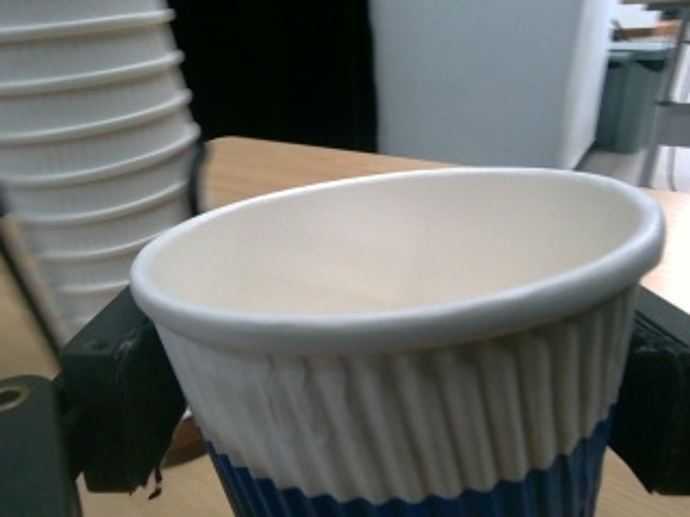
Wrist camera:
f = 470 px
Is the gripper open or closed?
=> The gripper is open around the cup.
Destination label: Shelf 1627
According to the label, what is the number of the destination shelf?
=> Shelf 1627
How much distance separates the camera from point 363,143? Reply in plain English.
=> Estimated at 76.9 inches.
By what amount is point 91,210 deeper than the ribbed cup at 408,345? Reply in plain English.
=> By about 4.6 inches.
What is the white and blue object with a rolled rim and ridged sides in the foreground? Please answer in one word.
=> Cup
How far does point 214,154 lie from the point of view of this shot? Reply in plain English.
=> The depth is 25.5 inches.
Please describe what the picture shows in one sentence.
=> A white and blue ribbed cup is positioned between the black jaws of a gripper, with a stack of white cups and a wooden table surface behind it.
